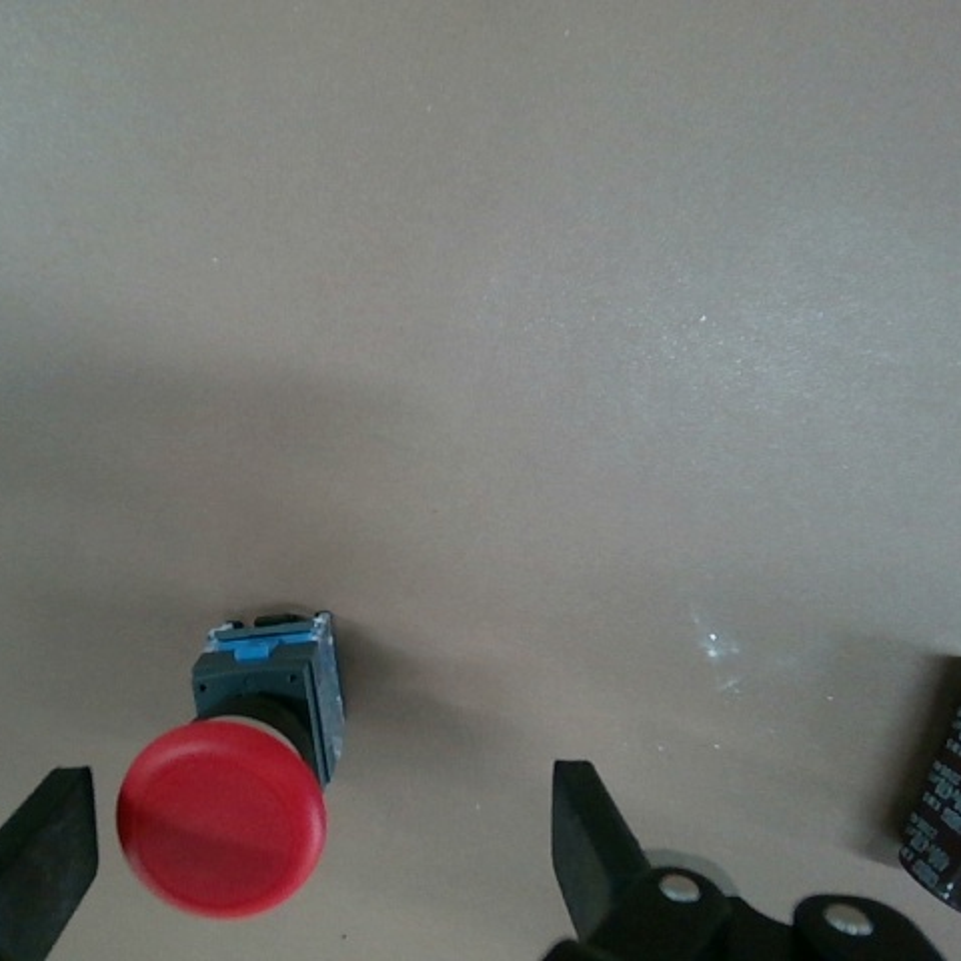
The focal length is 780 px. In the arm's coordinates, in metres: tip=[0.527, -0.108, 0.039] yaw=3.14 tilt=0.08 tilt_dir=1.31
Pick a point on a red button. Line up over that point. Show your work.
Red button: pixel (221, 817)
Going straight down, the gripper lands at: (327, 782)
Gap right in the picture ~ -0.017 m
Gap up in the picture ~ 0.008 m, after correcting for the viewing angle (in raw pixels, the point is below the landing spot)
Picture right, in the arm's axes = (cos(yaw), sin(yaw)) = (cos(3.14), sin(3.14)) = (-1.000, 0.002)
Picture up, in the arm's axes = (-sin(yaw), cos(yaw)) = (-0.002, -1.000)
Move = gap right * picture right + gap up * picture up = -0.017 * (-1.000, 0.002) + 0.008 * (-0.002, -1.000) = (0.017, -0.008) m
Target = tip + move = (0.527, -0.108) + (0.017, -0.008) = (0.544, -0.116) m
Length of the move = sqrt(0.017**2 + (-0.008)**2) = 0.019 m
Already lined up (within 0.02 m)? 0.019 < 0.02, so yes
